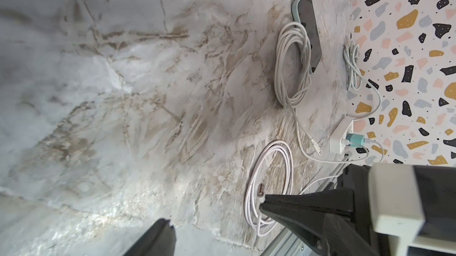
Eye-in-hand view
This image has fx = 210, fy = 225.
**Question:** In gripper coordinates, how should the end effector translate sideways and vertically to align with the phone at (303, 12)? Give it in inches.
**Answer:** The gripper should go 4.0 in right and 2.5 in up.

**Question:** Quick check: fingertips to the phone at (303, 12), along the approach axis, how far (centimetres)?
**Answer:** Around 36.4 cm to go.

